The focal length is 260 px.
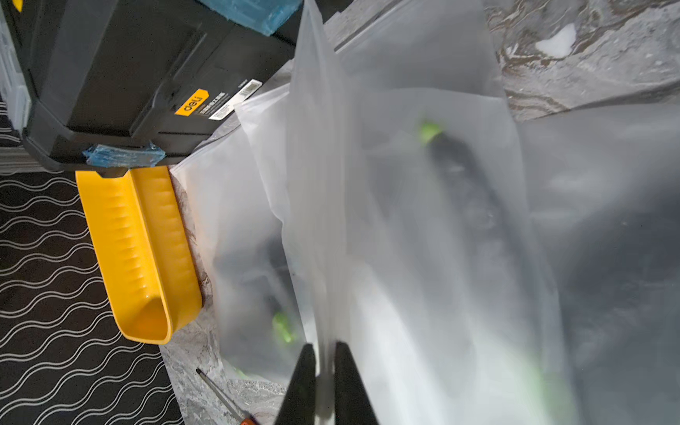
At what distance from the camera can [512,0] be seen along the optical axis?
19.8 cm

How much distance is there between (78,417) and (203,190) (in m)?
0.54

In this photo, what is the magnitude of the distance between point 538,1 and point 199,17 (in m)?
0.24

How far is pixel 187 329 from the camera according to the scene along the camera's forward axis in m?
0.52

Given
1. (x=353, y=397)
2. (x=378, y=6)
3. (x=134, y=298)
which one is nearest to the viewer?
(x=353, y=397)

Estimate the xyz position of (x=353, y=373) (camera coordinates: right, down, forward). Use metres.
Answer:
(0.004, 0.044, 0.078)

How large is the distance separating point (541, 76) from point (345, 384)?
0.777 feet

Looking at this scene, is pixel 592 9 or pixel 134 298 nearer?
pixel 592 9

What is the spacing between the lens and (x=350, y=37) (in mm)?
261

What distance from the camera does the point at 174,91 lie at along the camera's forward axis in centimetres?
24.9

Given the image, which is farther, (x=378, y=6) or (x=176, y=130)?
(x=176, y=130)

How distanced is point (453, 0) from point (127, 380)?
2.878 feet

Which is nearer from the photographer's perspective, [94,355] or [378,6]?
[378,6]

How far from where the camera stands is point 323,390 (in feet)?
0.27

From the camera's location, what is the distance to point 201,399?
53.7 cm

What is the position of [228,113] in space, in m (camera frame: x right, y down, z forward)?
(-0.149, -0.123, 0.339)

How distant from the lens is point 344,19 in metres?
0.26

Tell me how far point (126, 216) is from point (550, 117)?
0.73 meters

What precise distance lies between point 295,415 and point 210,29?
241 millimetres

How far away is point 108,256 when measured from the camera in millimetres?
530

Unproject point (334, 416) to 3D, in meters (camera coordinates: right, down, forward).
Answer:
(-0.002, 0.051, 0.071)

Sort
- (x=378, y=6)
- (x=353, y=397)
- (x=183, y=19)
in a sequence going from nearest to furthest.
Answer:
(x=353, y=397) → (x=183, y=19) → (x=378, y=6)

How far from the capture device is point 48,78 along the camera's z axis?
206 millimetres
